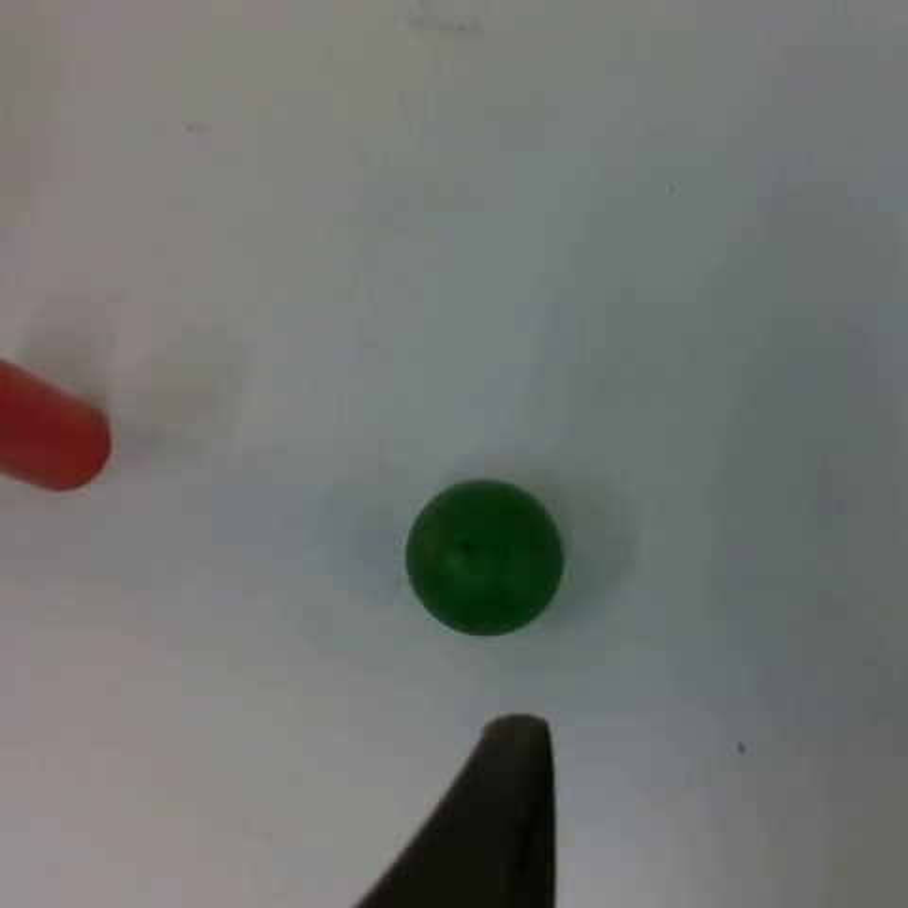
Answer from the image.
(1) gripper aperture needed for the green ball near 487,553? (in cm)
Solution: Around 4.4 cm
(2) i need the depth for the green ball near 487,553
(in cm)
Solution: Around 31.5 cm
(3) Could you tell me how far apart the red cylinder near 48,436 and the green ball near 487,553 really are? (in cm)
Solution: Around 12.9 cm
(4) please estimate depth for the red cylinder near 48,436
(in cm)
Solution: Around 32.7 cm
